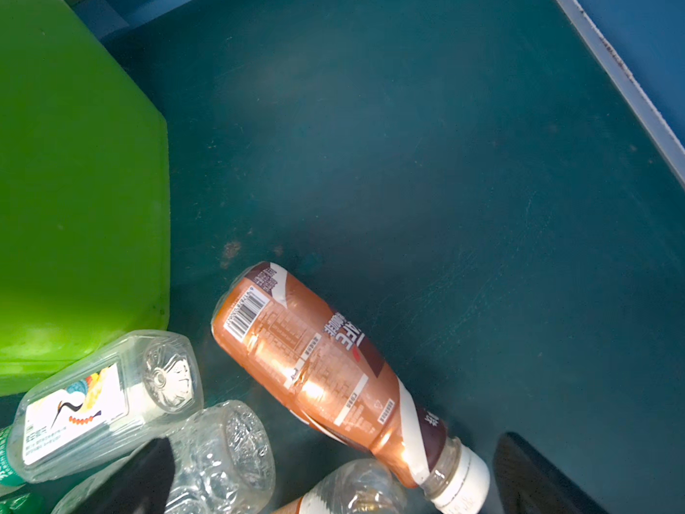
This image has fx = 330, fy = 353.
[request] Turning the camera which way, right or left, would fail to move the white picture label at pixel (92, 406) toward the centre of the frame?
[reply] right
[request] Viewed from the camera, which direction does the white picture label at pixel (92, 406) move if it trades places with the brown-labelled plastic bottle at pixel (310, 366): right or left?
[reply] right
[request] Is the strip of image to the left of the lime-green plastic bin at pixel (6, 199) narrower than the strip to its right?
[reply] yes
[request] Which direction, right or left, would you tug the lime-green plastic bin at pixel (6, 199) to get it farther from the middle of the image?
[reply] left
